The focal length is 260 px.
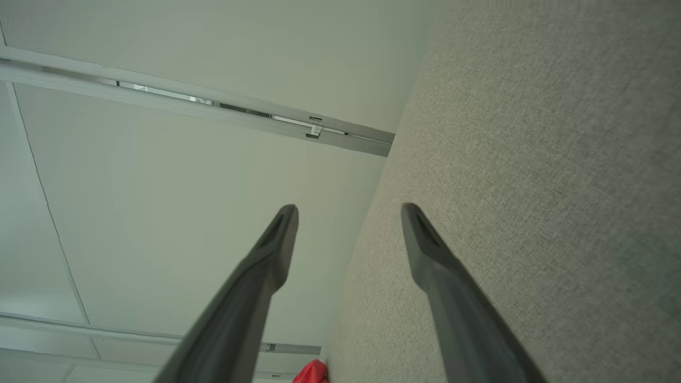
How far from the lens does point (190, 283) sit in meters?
0.81

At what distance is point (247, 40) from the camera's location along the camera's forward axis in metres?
0.55

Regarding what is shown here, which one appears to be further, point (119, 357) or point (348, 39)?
point (119, 357)

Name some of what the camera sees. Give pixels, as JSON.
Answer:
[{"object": "garment", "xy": [311, 373]}]

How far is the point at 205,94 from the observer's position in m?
0.57

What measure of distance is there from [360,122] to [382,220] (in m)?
0.36

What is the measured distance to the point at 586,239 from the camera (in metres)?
0.12

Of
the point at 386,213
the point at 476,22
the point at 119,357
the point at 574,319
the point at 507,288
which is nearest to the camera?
the point at 574,319

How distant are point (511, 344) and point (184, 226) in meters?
0.81

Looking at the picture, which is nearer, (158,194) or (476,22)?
(476,22)

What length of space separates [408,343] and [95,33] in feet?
2.48

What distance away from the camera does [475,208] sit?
193mm

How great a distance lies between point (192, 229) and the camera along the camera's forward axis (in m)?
0.72

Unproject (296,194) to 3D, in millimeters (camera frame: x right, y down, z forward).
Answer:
(-121, 16, 721)

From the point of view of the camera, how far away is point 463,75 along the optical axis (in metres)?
0.24

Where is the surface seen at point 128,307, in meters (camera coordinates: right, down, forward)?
(-0.676, 0.378, 0.816)

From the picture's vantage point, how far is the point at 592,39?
0.13m

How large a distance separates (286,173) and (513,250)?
23.16 inches
